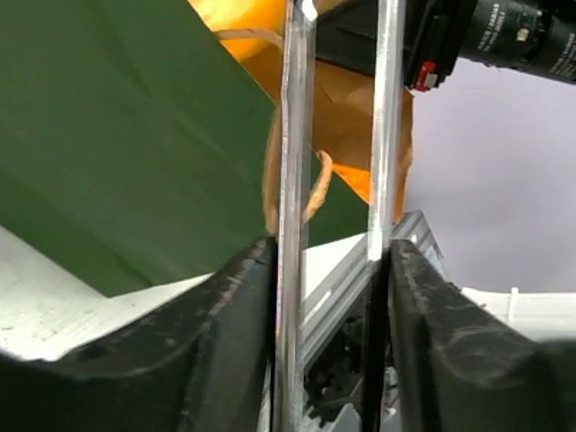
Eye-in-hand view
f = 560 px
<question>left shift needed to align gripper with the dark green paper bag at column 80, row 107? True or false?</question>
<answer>True</answer>
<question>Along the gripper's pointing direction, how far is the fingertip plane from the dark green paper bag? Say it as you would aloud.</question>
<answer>One hundred thirty-four millimetres</answer>
